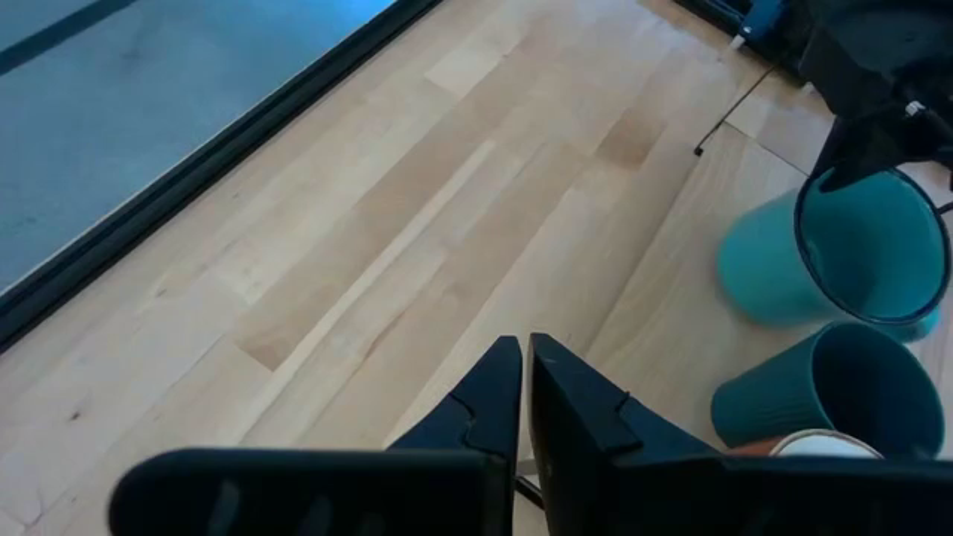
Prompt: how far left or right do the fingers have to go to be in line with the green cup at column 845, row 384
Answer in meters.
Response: From here, 0.222m right.

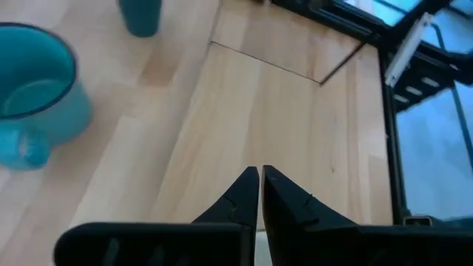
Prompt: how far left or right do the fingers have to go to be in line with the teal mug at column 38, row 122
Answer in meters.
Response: From here, 0.210m left.

